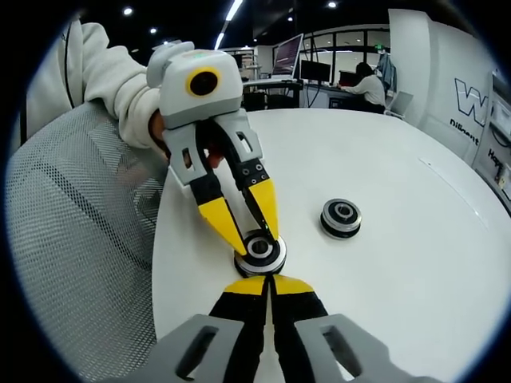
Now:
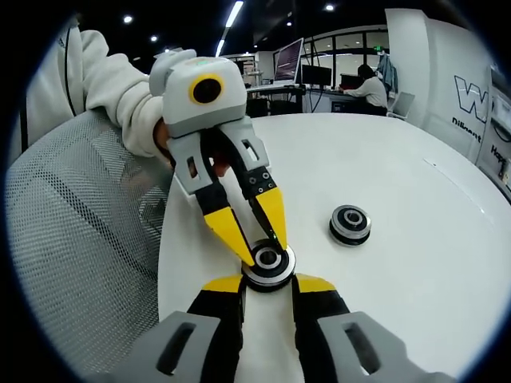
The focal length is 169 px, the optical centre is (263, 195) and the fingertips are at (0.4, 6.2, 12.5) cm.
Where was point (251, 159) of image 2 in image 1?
[245, 151]
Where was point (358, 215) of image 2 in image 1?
[348, 209]
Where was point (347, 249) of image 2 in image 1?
[337, 241]
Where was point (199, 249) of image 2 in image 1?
[193, 238]
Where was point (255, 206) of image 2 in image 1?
[248, 196]
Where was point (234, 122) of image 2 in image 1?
[229, 114]
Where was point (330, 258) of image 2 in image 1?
[319, 250]
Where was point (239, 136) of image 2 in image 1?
[233, 128]
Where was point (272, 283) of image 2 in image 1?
[263, 272]
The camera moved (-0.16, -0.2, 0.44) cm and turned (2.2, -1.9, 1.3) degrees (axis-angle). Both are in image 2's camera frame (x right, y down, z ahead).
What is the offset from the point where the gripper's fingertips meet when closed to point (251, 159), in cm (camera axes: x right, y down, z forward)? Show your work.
Same point in image 1: (245, 151)
Lens distortion: small
Corrected for the turn = (245, 151) rotated by (-2.2, 1.9, -1.3) degrees = (250, 158)
Parallax in x = 250 − 251 = -1 px, too small to triangulate
Depth by eye ≈ 13.4 cm
Right of the camera = (x − centre x) × depth ÷ focal length = (251 − 263) × 13.4 ÷ 169 = -1.0 cm
Down from the camera = (y − centre y) × depth ÷ focal length = (159 − 195) × 13.4 ÷ 169 = -2.9 cm
From the fingertips = (right, down, depth) − fingertips = (-1.0, -2.9, 13.4) − (0.4, 6.2, 12.5) = (-1.4, -9.1, 0.9) cm
Between the fingers? no
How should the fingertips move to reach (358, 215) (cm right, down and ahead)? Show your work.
Same point in image 1: (348, 209)
Lens distortion: too large to triangulate
Depth by eye ≈ 14.4 cm
Right of the camera ≈ 9.1 cm
Down from the camera ≈ 1.9 cm
From the fingertips = (right, down, depth) − fingertips = (9.1, 1.9, 14.4) − (0.4, 6.2, 12.5) = (8.7, -4.3, 1.9) cm
Between the fingers? no
